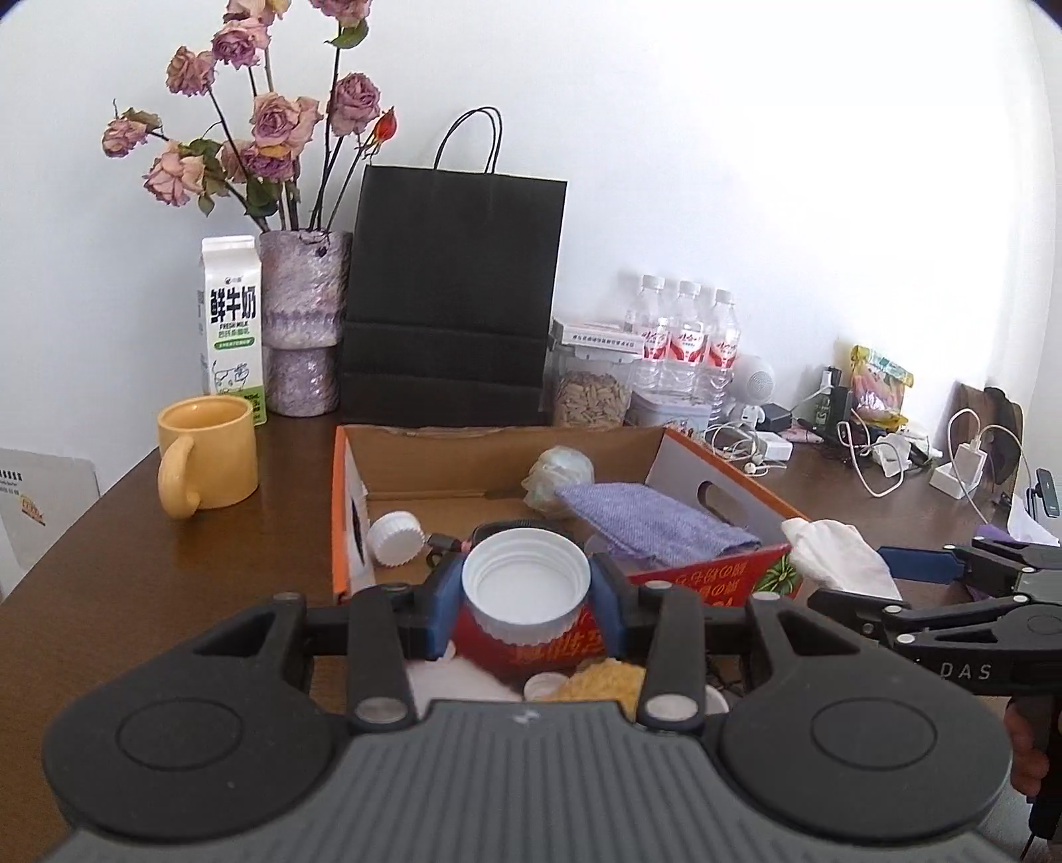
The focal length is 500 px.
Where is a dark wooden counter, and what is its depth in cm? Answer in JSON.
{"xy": [166, 578], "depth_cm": 27.7}
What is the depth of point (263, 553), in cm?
33.2
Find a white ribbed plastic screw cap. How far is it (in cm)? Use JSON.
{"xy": [526, 591], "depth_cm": 12.9}
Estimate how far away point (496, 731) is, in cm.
5.5
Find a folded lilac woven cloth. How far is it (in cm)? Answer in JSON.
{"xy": [654, 525], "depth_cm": 33.6}
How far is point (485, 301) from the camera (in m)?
0.583
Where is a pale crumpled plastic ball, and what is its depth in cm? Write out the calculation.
Location: (561, 475)
Opposite edges: (536, 511), (578, 451)
Apparent span = √((578 - 536)² + (511 - 451)²) = 73 px
Actual span ≈ 6.6 cm
Depth = focal length · actual span / apparent span = 500 · 6.6 / 73 = 45.2 cm
